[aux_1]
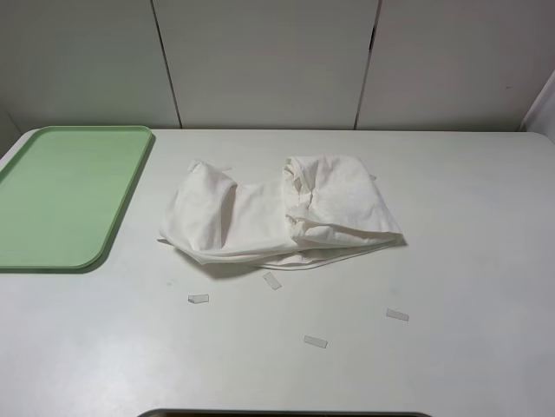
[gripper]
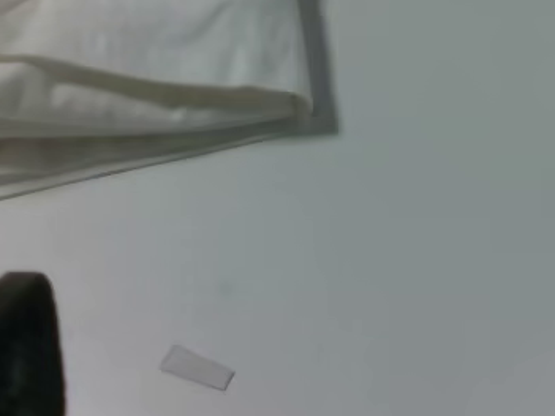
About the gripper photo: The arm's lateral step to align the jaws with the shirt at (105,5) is fourteen centimetres left.
